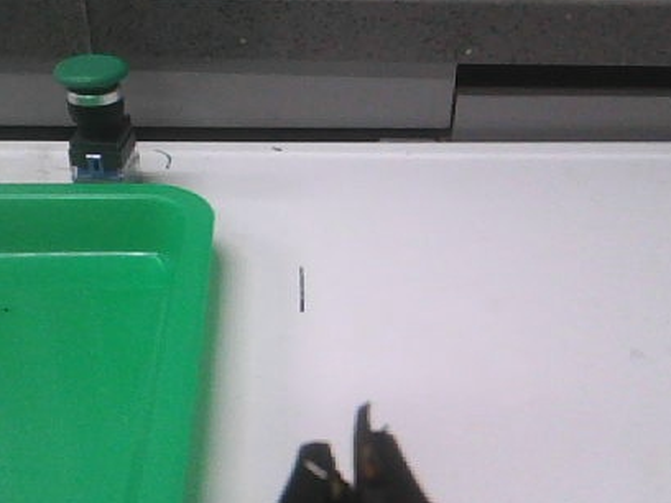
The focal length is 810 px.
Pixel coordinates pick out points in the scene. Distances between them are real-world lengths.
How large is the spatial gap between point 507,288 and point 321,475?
0.32 meters

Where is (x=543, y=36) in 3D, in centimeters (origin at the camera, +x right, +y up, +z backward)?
(12.7, 13.1, -50.1)

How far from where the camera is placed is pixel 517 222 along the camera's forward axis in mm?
456

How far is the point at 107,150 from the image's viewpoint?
44.6cm

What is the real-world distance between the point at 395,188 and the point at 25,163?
227 mm

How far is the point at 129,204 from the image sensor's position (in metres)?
0.41

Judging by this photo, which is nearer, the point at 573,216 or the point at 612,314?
the point at 612,314

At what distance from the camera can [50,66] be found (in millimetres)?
501

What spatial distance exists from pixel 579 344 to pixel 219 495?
177 mm

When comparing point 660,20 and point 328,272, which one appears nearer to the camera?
point 328,272

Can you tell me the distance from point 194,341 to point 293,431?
0.05 m

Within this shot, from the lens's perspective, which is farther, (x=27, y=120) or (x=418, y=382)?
(x=27, y=120)

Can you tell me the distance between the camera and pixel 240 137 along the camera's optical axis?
54.0 centimetres

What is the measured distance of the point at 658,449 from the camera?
0.31 m

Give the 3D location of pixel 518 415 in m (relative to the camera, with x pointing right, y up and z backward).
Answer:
(0.074, -0.066, -0.326)

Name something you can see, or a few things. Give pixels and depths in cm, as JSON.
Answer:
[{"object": "green button", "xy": [91, 112], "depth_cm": 43.4}]

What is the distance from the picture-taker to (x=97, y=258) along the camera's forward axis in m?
0.41

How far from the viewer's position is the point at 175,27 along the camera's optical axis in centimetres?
49.1
